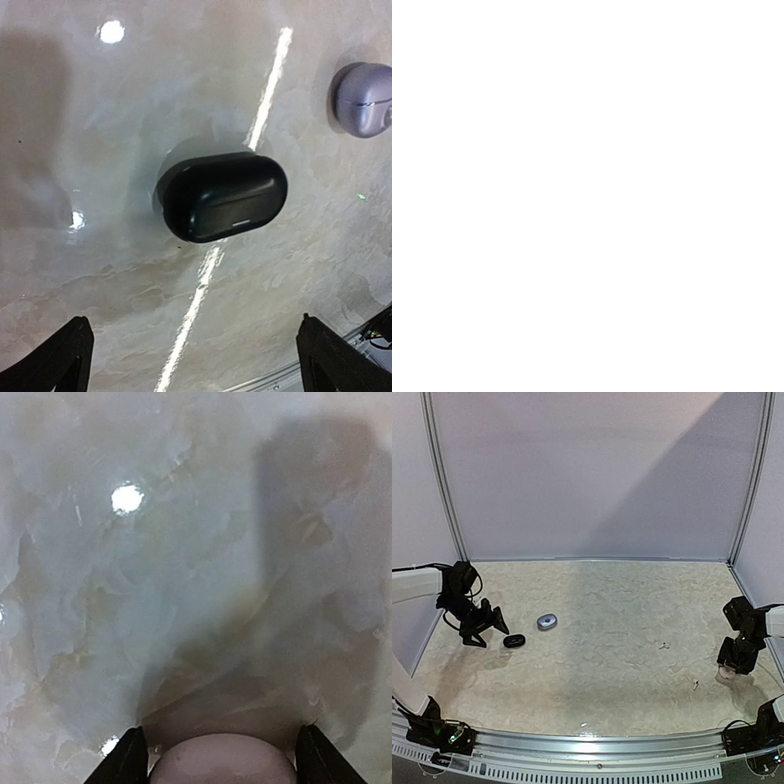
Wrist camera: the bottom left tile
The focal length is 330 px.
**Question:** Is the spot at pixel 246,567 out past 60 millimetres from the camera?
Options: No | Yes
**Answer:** Yes

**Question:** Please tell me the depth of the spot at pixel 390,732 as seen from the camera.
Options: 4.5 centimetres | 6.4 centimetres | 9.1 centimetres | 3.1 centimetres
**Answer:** 9.1 centimetres

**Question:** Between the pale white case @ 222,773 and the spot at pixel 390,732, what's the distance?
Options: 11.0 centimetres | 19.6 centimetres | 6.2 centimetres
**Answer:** 6.2 centimetres

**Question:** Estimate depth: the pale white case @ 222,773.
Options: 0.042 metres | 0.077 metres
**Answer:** 0.077 metres

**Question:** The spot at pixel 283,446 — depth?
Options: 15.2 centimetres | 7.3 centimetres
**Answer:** 7.3 centimetres

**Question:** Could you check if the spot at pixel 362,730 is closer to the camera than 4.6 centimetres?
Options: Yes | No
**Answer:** No

